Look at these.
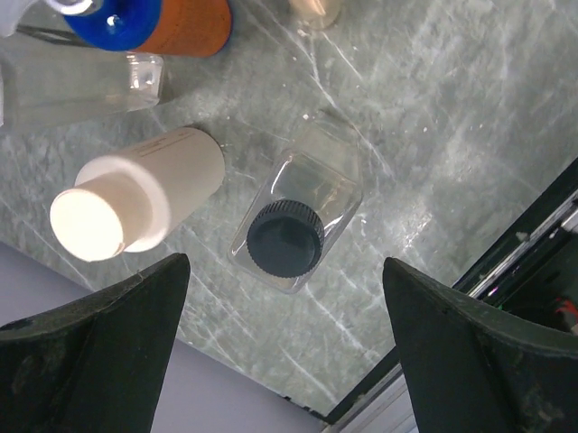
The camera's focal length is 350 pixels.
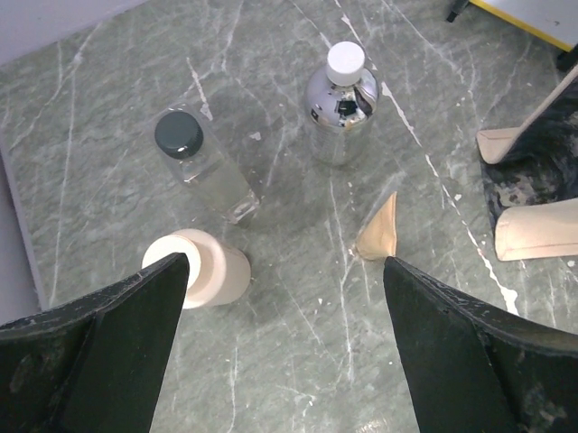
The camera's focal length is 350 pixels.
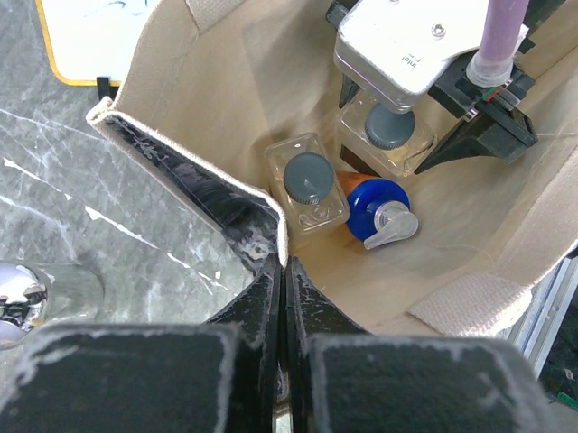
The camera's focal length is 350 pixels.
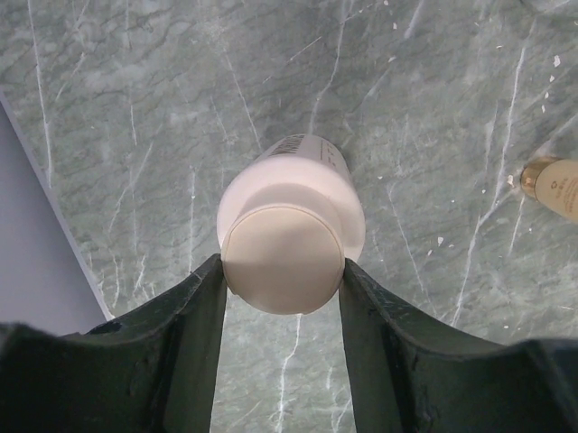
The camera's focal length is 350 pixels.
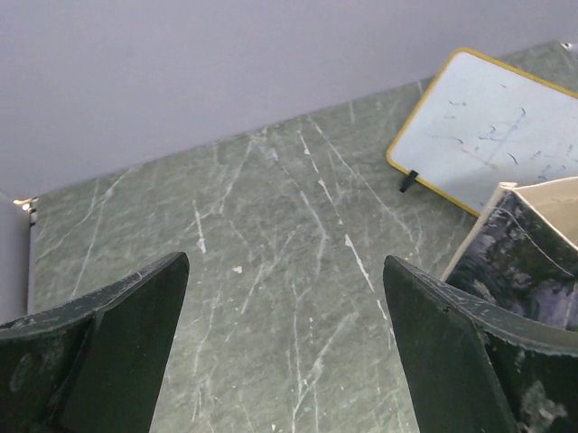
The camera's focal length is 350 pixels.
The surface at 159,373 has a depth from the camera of 12.1 centimetres.
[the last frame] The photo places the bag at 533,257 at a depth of 26.9 centimetres.
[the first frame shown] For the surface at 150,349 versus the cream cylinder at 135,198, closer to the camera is the surface at 150,349.
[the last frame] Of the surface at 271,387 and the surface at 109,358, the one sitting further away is the surface at 271,387.
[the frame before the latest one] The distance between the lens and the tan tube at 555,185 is 22.2 centimetres.
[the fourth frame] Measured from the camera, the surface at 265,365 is 34.2 centimetres away.
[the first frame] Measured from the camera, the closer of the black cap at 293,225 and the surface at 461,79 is the black cap at 293,225.
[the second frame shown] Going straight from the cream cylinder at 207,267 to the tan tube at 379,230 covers 14.8 centimetres.
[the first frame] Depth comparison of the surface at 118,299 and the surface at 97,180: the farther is the surface at 97,180.
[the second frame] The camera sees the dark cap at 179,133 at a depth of 26.8 centimetres.
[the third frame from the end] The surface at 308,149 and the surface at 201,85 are 9.1 centimetres apart.
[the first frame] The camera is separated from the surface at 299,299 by 38.9 centimetres.
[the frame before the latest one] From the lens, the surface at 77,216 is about 31.1 centimetres away.
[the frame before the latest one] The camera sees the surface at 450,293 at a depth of 29.7 centimetres.
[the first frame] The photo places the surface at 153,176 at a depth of 22.7 centimetres.
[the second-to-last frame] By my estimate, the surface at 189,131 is 27.6 centimetres from the camera.
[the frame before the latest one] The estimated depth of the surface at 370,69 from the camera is 24.8 centimetres.
